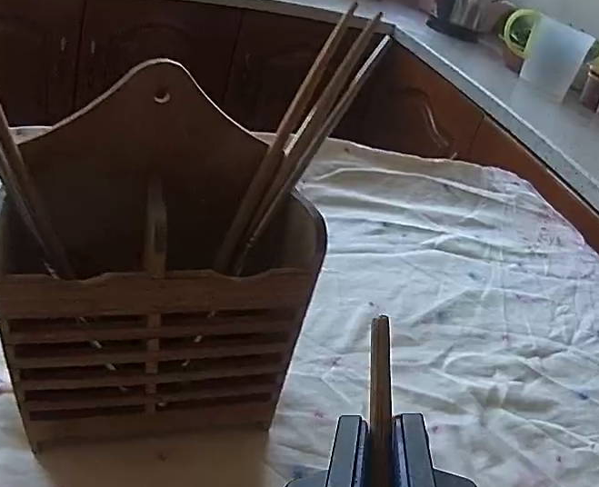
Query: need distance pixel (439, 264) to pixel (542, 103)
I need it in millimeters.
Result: 646
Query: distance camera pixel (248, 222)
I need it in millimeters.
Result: 278
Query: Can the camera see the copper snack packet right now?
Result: No
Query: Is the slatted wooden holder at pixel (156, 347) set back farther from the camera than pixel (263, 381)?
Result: No
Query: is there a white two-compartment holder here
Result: No
